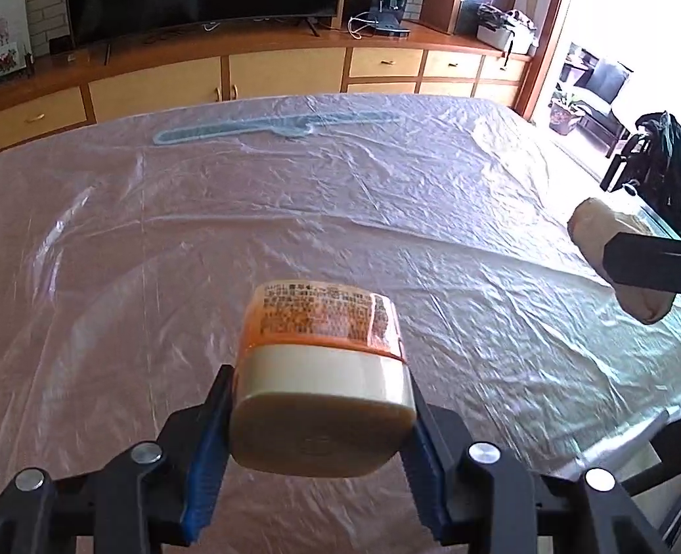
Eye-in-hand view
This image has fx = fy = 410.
Between point (113, 22) and point (43, 298), the greater distance from the camera belongs to point (113, 22).
The range from the camera to point (100, 75) is 1213 millimeters.
From where the picture was taken, point (654, 205) is about 1513 millimeters away.
Depth comparison of point (26, 96) and point (65, 207): the farther is point (26, 96).
Going straight from point (65, 207) to point (349, 453) covers 303 millimeters.
The camera sees point (349, 453) at a depth of 95 millimeters.
